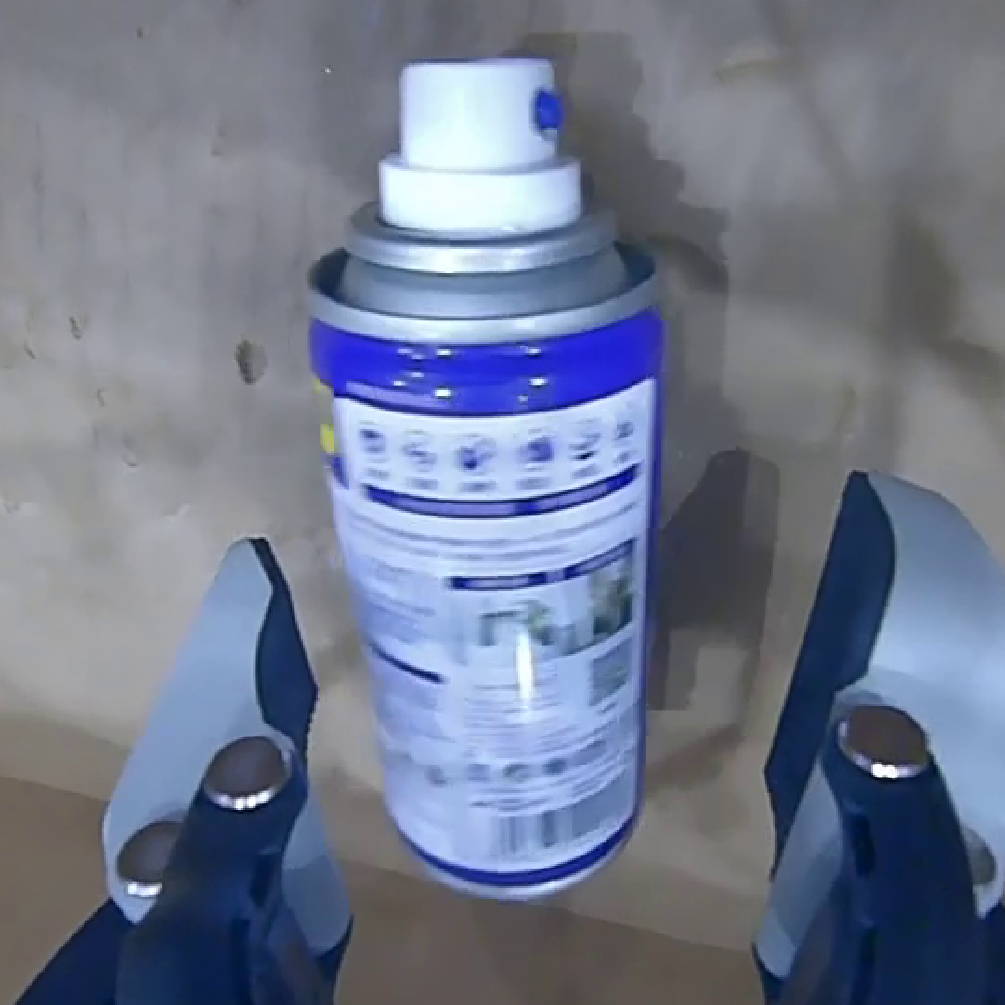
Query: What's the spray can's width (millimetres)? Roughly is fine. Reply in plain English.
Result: It's about 39 mm across.
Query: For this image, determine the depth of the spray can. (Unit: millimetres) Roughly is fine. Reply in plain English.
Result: It's roughly 93 mm from the lens.
